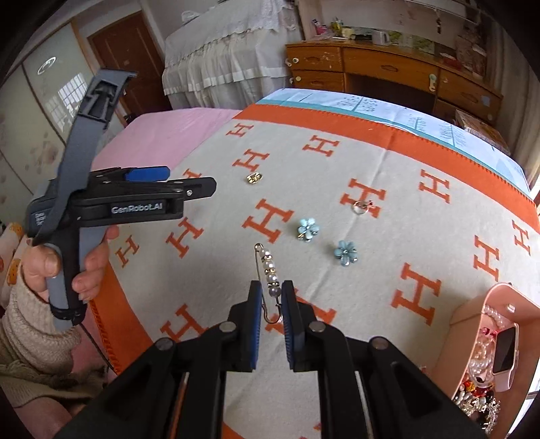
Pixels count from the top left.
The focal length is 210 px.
> Is the distance from the camera to point <308, 237> smaller than the distance from the camera to point <186, 228>? Return a boolean.
true
> Which one is closer to the lens, point <232, 257> or point <370, 139>, in this image?
point <232, 257>
> Work out how far point <290, 164> is from point <308, 237>. No need to be exact.
approximately 125 millimetres
> the depth at point <290, 164>? No need to be exact.
approximately 270 millimetres
> Along the viewing direction, how far away is point <112, 209>? No need to be exact.
approximately 100 millimetres
> From where this photo was taken, how far away is point <176, 357>? No need to be exact.
approximately 59 millimetres
